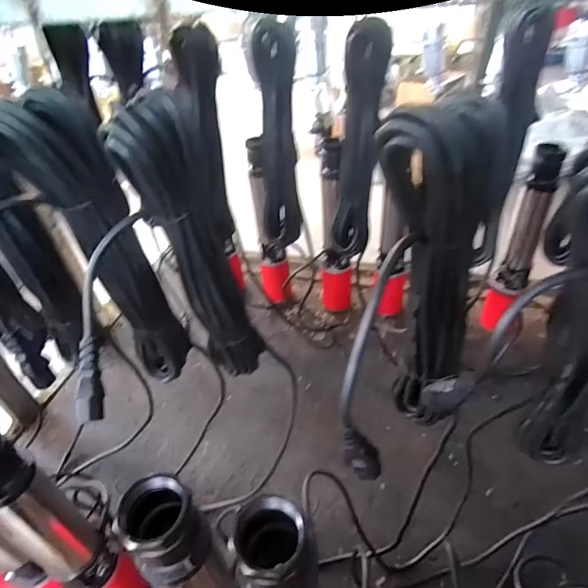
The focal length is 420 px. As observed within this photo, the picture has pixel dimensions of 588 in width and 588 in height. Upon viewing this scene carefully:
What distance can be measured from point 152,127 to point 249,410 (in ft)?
2.207

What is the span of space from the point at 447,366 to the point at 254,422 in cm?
56.4

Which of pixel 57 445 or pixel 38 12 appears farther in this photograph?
pixel 57 445

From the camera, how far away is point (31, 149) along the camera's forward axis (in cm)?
34.3

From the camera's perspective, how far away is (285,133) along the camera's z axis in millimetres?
673

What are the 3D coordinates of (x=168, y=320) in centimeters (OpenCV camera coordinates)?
(-15.3, 3.3, 51.7)

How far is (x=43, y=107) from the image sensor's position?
0.337 m

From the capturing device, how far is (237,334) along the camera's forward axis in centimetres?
47.9

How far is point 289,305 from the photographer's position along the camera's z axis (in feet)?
3.866

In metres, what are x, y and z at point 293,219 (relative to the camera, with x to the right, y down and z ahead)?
(-0.002, -0.133, 0.751)

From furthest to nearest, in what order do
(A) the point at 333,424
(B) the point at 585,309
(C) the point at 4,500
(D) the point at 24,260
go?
(A) the point at 333,424
(D) the point at 24,260
(C) the point at 4,500
(B) the point at 585,309

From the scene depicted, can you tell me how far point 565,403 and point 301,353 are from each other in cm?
68.2

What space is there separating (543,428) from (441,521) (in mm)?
388

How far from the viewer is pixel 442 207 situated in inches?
11.00

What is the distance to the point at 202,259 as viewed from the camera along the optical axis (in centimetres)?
39.8

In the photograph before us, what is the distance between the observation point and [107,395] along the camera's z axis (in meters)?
0.910

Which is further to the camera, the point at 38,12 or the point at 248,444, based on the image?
the point at 248,444

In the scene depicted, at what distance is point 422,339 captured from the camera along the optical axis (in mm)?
376

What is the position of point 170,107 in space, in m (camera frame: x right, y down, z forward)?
(-0.093, -0.142, 0.322)

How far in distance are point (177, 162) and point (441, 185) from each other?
7.98 inches

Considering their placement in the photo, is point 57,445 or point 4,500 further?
point 57,445

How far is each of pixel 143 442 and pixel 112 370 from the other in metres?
0.173

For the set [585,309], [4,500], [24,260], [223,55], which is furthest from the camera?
[223,55]
